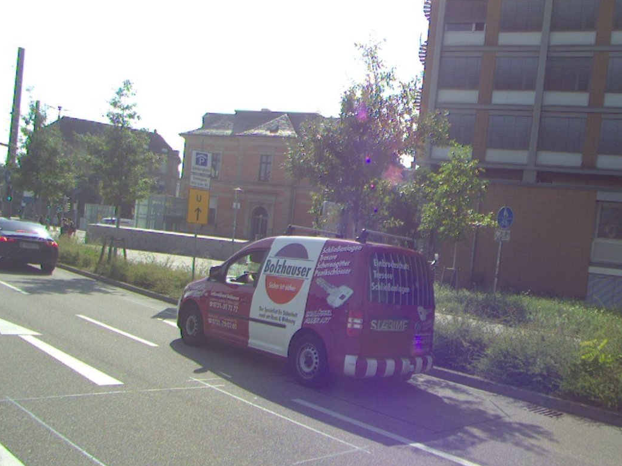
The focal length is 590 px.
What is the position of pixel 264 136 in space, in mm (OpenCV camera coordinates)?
(-4197, -8575, 56691)

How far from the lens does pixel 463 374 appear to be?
27.1ft

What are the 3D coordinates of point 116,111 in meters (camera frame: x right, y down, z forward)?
(-6.36, -3.85, 20.89)

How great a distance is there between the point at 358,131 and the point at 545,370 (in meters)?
5.55

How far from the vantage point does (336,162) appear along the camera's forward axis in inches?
444

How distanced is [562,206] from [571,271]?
2.58 m

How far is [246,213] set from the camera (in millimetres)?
57487

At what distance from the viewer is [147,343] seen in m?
8.82

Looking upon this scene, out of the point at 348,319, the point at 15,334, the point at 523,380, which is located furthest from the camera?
the point at 15,334

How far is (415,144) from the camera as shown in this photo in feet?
35.3

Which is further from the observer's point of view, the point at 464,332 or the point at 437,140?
the point at 437,140

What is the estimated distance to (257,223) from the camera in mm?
61749

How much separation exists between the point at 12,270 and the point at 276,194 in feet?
126

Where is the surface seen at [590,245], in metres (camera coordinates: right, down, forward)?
(11.40, 0.46, 23.09)

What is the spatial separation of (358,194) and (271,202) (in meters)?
45.3

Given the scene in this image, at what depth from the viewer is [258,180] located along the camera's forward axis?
57.5 m

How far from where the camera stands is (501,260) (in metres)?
24.8

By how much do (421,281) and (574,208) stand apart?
19.2 metres

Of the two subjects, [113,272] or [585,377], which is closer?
[585,377]

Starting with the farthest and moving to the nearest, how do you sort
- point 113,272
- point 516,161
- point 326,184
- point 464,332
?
point 516,161 → point 113,272 → point 326,184 → point 464,332

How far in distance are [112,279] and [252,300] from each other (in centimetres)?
1108

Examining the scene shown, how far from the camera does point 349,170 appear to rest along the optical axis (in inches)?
425
